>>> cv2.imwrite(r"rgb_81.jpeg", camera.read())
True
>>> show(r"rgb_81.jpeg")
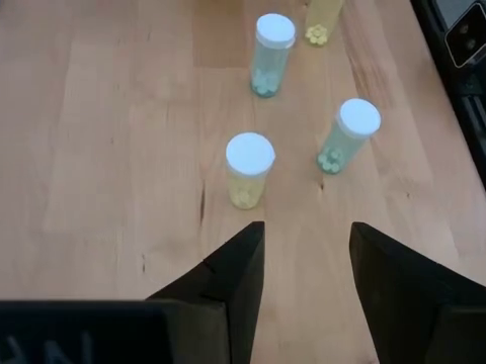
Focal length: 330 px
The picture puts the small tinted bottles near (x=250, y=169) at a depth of 7.2 inches.
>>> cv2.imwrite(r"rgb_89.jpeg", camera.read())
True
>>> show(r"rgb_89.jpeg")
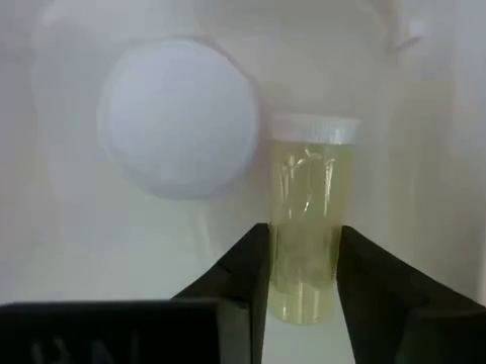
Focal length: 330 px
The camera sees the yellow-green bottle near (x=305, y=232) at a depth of 3.8 inches.
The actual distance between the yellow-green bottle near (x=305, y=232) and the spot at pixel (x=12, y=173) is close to 4.2 inches.
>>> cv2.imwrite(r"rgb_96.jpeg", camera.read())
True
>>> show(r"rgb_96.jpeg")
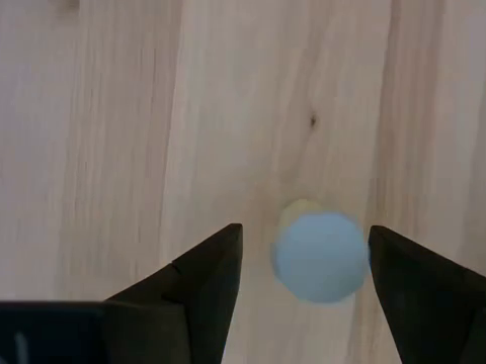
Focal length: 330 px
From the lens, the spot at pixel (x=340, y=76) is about 6.0 inches away.
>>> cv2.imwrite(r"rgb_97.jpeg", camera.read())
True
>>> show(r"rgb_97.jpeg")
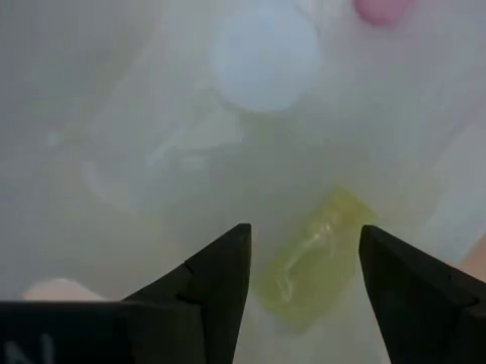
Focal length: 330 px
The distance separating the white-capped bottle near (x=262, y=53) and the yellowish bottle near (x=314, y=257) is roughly 3.6 inches.
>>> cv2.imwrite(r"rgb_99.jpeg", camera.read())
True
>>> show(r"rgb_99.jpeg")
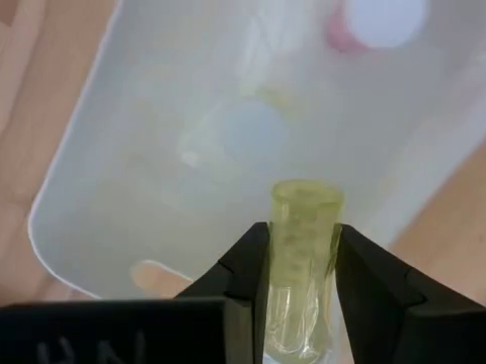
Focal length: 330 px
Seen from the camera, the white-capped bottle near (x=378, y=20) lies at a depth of 6.2 inches.
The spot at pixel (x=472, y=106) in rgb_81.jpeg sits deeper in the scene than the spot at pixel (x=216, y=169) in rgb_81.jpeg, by 1.6 inches.
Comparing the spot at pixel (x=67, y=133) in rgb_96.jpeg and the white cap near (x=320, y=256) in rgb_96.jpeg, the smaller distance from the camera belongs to the white cap near (x=320, y=256) in rgb_96.jpeg.
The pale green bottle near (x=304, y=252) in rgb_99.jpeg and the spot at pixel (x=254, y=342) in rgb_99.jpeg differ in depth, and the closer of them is the spot at pixel (x=254, y=342) in rgb_99.jpeg.
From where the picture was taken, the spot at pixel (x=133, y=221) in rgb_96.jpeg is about 6.4 inches away.
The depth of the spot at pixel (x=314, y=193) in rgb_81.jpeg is 9.8 inches.
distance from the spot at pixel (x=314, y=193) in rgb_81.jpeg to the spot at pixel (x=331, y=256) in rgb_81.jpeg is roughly 1.9 inches
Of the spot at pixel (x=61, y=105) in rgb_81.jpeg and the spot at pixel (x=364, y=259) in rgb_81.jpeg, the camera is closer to the spot at pixel (x=364, y=259) in rgb_81.jpeg.
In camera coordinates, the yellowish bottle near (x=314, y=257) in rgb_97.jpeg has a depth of 5.8 inches.
